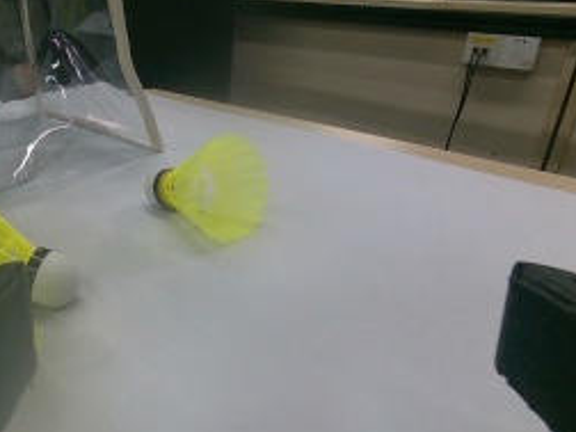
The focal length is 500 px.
width check, the yellow plastic shuttlecock at (213, 188) vs 4 inches: is it wider
(yes/no)
=> no
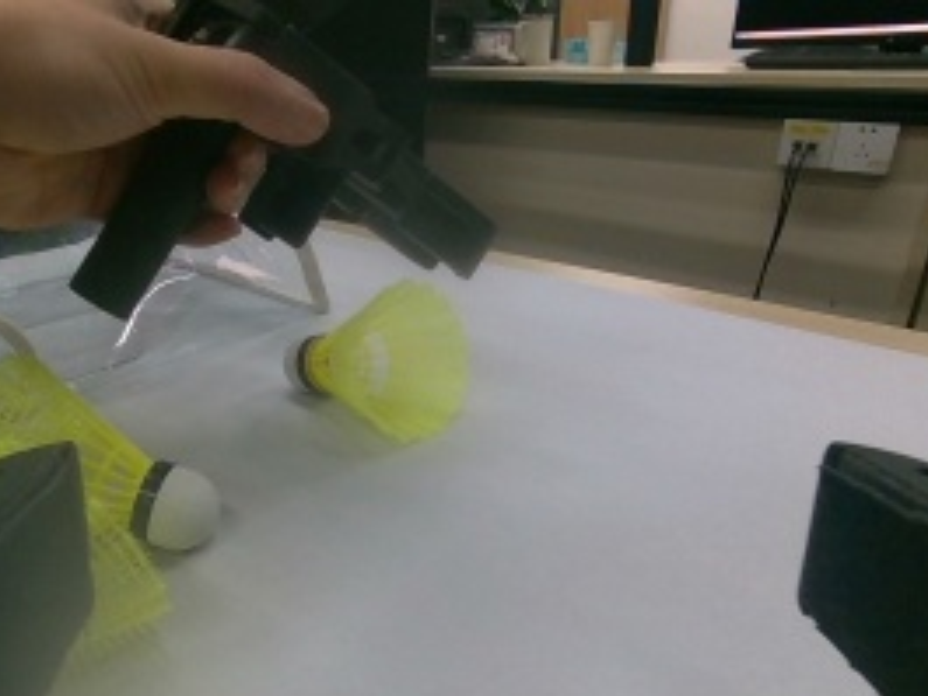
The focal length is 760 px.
width check, the yellow shuttlecock at (390, 361) vs 5 inches: is it wider
(yes/no)
=> no
